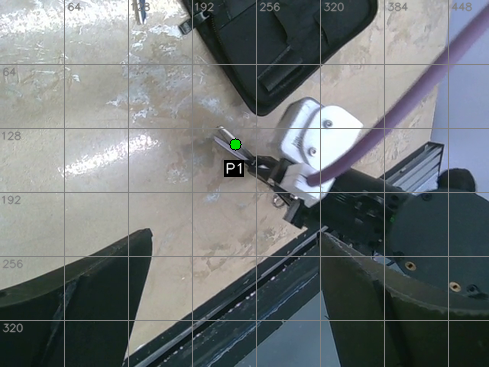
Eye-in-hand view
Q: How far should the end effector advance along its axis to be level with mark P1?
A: 17.3 centimetres.
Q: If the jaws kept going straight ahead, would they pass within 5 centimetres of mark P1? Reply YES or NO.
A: NO.
